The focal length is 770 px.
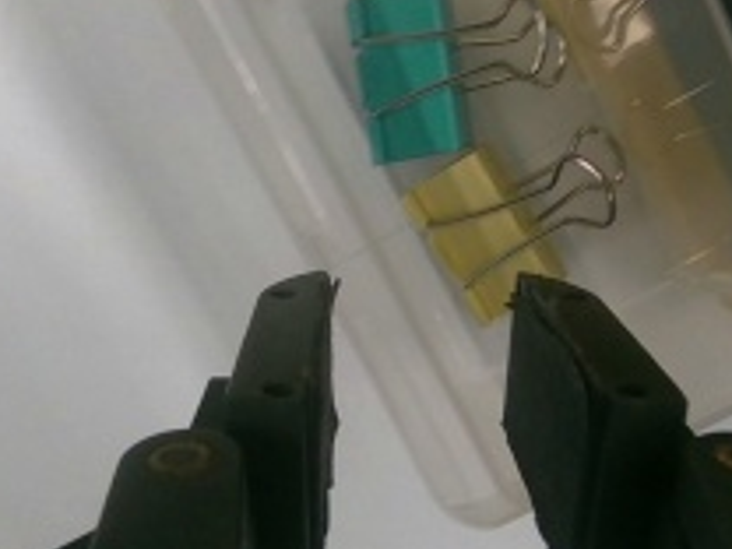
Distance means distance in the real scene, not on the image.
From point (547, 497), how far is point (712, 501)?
27 millimetres

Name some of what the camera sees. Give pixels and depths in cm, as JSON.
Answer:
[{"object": "yellow binder clip", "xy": [473, 223], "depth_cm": 19.5}, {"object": "teal binder clip", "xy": [406, 40], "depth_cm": 18.6}]

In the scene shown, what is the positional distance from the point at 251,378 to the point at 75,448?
18.4cm

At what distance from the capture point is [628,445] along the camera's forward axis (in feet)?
0.249

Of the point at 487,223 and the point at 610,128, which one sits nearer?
the point at 487,223

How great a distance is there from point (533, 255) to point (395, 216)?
2.13 inches

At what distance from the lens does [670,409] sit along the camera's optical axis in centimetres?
7.5

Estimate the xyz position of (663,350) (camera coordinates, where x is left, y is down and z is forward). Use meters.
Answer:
(-0.094, 0.024, 0.241)

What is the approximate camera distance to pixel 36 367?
237mm

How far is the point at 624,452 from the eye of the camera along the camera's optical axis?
0.249ft

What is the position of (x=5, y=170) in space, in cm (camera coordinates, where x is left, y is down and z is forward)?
(10.8, -3.1, 22.9)

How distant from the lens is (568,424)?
0.083m

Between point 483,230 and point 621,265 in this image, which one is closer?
point 483,230

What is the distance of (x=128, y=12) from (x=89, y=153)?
4.2 centimetres

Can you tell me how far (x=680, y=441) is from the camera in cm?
7.6

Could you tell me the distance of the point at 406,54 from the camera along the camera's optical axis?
0.618 ft

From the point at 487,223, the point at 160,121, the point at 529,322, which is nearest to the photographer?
the point at 529,322

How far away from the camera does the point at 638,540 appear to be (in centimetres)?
7.8
